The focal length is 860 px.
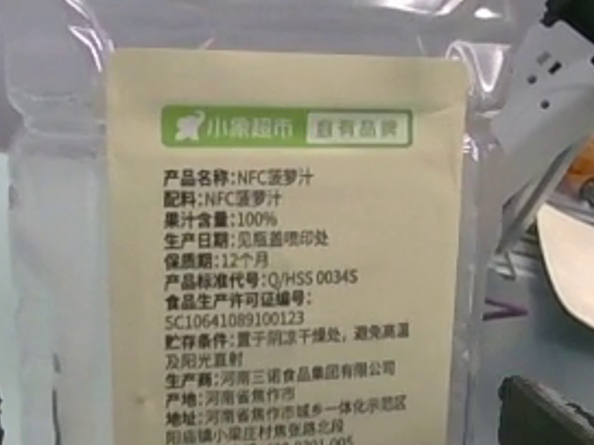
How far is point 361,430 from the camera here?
120 mm

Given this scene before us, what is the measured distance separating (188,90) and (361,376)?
0.150 feet

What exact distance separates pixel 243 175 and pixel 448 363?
4.2 cm

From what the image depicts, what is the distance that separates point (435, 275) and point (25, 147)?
0.195ft

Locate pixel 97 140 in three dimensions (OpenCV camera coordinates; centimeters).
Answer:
(-2.5, -1.0, 10.8)

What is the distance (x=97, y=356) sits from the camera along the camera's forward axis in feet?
0.367

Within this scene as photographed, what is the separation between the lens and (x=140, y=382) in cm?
11.1

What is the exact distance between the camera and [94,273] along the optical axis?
0.363 feet

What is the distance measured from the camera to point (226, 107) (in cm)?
10.9

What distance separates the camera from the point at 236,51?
0.358ft

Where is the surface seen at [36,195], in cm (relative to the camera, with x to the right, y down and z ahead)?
(-3.5, -0.4, 11.4)

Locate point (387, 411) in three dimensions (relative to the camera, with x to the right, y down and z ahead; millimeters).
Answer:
(13, 27, 122)

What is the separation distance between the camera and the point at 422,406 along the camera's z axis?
0.405 feet

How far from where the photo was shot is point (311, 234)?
4.51 inches

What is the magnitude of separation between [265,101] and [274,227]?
1.6 centimetres

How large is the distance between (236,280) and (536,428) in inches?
2.10

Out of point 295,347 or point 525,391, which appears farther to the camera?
point 525,391

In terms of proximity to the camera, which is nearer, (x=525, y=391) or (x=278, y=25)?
(x=278, y=25)

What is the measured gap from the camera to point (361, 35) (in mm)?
115
